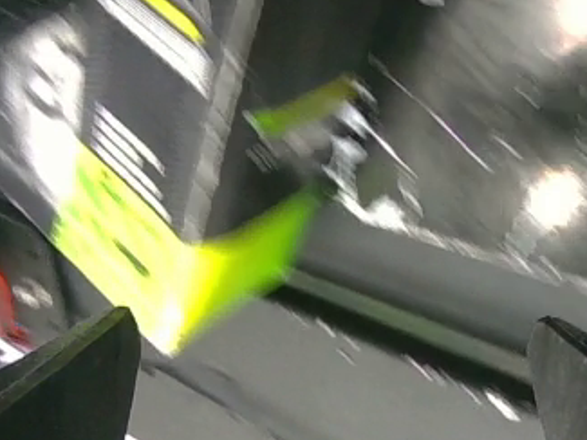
* **range to pixel (360, 157):** 199 millimeters
* **pixel (382, 430) camera range:** 232 millimeters
* **pixel (149, 249) depth beyond pixel (223, 42):** 47 millimeters
* **sensor-to-pixel (421, 431) distance:** 220 millimeters
* **farthest of pixel (580, 334) and pixel (546, 192):** pixel (546, 192)
